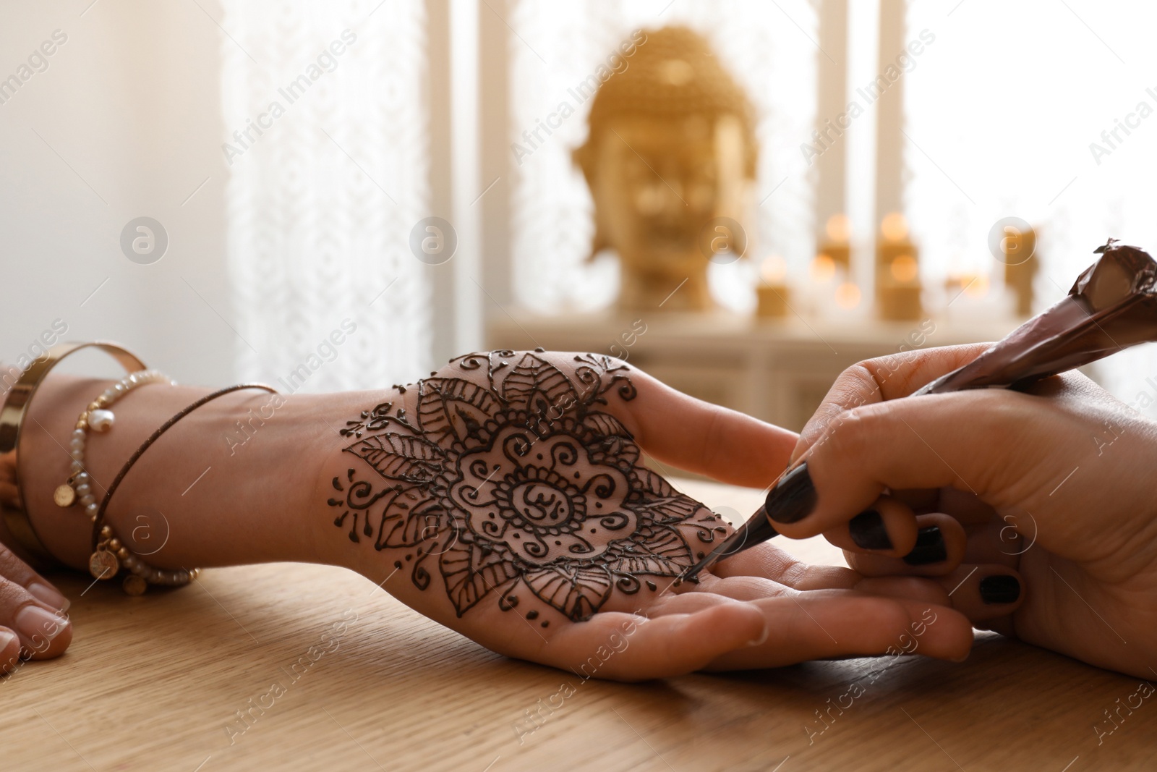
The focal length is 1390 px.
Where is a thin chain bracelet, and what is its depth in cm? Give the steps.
Location: (113, 545)
Edge pixels: (111, 578), (238, 383)
Apparent size = √((238 - 111)² + (578 - 383)²) = 233 px
True size ≈ 6.3 cm
Distance from the camera = focal length · true size / apparent size = 1390 · 6.3 / 233 = 37.6 cm
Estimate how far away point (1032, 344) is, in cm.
31.1
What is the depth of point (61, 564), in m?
0.40
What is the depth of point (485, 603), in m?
0.33
